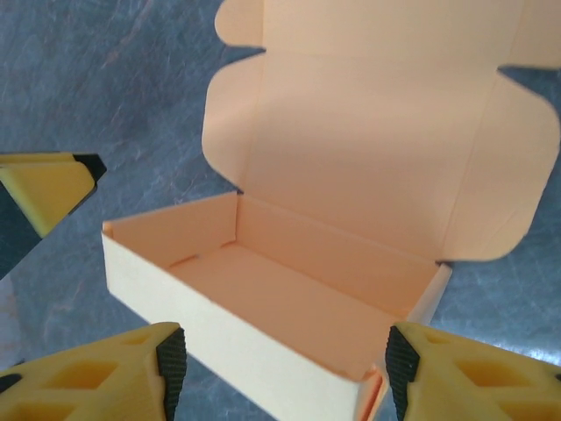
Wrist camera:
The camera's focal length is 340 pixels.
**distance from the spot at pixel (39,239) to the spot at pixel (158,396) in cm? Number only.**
12.4

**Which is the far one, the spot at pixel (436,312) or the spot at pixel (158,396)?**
spot at pixel (436,312)

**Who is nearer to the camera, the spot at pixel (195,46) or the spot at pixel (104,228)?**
spot at pixel (104,228)

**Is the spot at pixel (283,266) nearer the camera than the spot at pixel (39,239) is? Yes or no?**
no

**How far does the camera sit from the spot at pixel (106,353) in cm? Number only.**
7.1

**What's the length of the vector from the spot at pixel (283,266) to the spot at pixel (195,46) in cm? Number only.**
18.3

